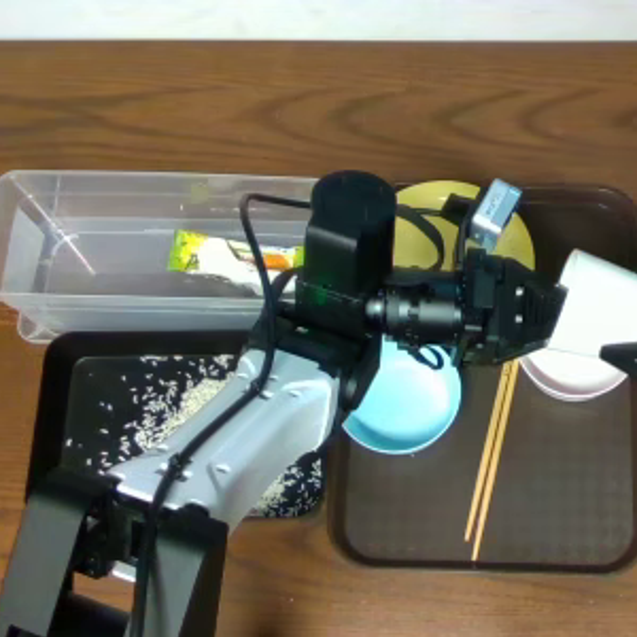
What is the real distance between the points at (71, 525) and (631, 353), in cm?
38.9
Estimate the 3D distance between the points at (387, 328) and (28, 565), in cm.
30.9
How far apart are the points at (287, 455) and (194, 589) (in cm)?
15.6
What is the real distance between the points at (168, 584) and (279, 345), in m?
0.22
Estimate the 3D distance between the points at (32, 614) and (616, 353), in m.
0.41
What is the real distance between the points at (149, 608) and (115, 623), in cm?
4.0
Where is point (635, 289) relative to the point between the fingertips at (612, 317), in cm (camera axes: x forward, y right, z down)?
1.3, 2.0, -2.2
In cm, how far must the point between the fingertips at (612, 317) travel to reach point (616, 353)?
3.4
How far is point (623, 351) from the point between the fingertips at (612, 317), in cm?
3.7
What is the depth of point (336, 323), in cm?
67.2
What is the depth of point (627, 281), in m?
0.72
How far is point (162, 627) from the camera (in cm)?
44.8
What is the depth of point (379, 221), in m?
0.63
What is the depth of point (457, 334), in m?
0.70
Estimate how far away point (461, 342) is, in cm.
67.8
